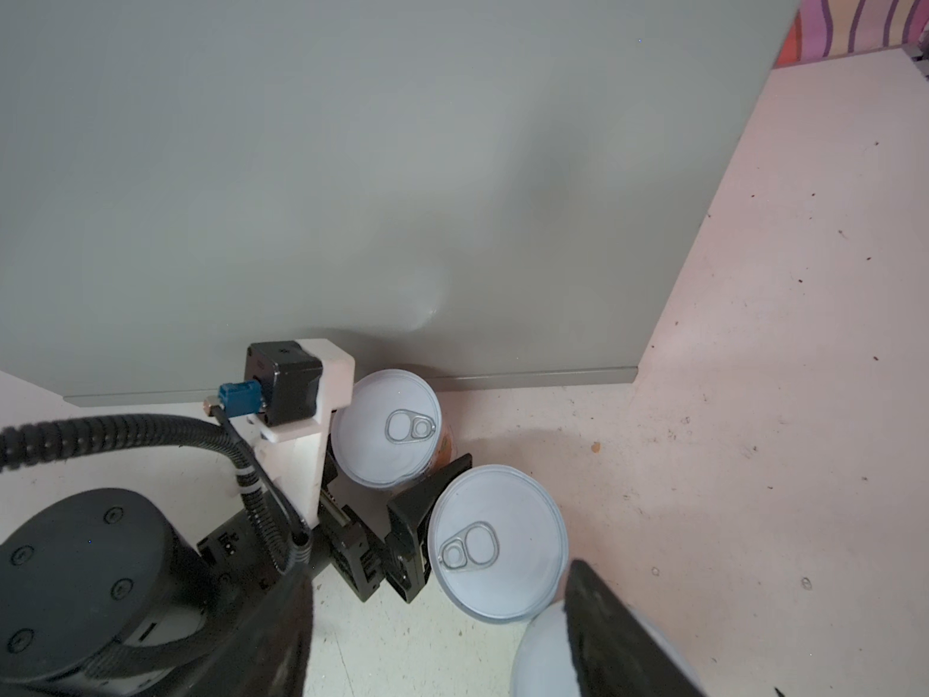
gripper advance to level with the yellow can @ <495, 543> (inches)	3.5
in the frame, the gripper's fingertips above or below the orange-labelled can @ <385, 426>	below
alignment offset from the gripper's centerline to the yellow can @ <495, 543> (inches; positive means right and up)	1.4, -3.7
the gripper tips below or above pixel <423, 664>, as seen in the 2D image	above
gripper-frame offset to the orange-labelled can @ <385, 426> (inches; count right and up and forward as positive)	-1.1, -2.8, 6.1
